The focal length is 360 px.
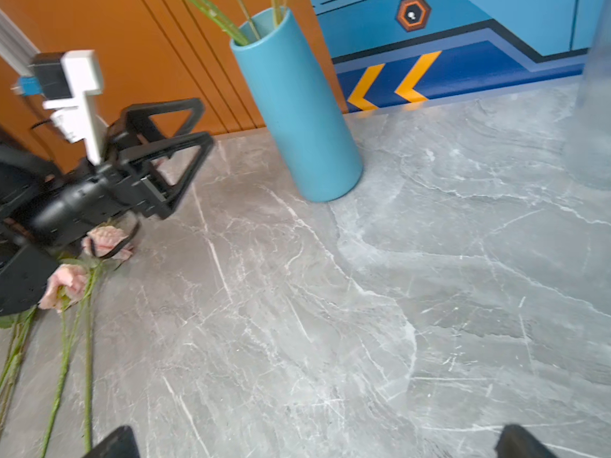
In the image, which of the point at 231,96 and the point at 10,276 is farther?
the point at 231,96

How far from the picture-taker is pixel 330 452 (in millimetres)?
321

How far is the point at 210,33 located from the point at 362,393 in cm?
56.6

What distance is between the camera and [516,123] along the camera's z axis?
45.0 centimetres

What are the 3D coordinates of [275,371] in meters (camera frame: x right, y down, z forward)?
(-0.032, 0.144, 0.389)

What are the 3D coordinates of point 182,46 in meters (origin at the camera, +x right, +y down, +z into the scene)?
(-0.214, -0.298, 0.647)

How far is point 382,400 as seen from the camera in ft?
1.07

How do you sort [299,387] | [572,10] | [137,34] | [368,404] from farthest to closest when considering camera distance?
[137,34] > [572,10] > [299,387] > [368,404]

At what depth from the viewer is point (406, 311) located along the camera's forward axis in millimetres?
367

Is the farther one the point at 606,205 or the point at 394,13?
the point at 394,13

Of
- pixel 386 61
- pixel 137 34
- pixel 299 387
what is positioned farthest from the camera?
pixel 137 34

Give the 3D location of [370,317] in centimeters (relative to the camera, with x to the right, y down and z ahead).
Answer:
(7.0, 8.8, 37.9)

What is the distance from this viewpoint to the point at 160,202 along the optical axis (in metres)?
0.35

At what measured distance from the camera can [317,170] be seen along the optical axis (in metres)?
0.46

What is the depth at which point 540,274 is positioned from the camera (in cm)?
33.4

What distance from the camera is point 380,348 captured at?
356 millimetres

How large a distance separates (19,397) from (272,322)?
0.41m

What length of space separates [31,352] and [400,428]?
58.0cm

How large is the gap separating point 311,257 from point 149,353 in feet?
0.80

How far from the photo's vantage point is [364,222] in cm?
45.8

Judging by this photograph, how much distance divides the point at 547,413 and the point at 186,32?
68.4 cm

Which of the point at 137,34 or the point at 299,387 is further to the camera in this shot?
the point at 137,34

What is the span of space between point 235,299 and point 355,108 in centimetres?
37.3
